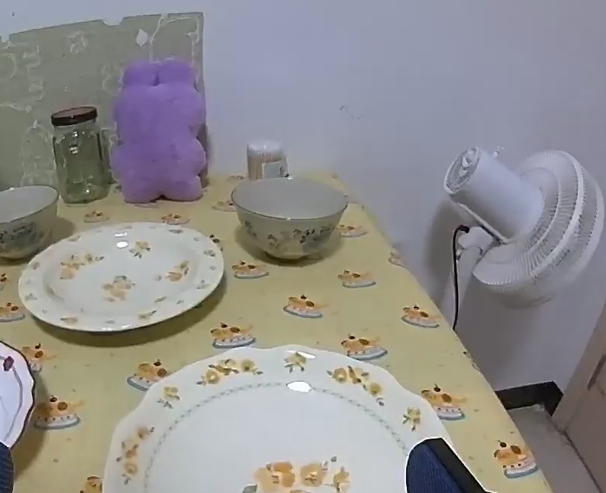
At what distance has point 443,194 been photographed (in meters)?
0.907

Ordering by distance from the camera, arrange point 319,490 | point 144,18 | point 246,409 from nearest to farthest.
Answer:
point 319,490
point 246,409
point 144,18

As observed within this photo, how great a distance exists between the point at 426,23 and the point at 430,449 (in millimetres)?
808

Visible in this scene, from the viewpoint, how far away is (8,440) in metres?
0.237

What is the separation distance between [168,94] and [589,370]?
1.269 meters

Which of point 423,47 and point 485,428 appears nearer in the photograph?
point 485,428

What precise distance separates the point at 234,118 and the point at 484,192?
41.5 centimetres

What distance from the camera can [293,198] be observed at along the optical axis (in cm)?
56.8

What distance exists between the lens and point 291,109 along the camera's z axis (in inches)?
30.33

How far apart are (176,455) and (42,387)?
0.460 feet

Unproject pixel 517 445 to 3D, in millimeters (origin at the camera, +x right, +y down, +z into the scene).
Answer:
(172, 142, 314)

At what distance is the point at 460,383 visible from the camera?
1.221 feet

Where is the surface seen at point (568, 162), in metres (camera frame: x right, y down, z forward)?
(0.454, -0.152, 0.702)

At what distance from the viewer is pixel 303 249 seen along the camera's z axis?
19.77 inches

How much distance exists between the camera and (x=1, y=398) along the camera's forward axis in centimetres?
29.3

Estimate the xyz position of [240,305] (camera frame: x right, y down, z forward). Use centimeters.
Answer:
(-6.0, 5.7, 45.0)

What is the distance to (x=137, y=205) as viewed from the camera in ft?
2.162

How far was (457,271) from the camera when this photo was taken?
31.09 inches

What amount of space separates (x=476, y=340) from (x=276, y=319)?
0.862m

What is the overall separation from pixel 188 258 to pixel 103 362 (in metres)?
0.154

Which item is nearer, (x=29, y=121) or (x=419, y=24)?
(x=29, y=121)

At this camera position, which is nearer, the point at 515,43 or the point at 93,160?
the point at 93,160

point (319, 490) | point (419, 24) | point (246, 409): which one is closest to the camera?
point (319, 490)
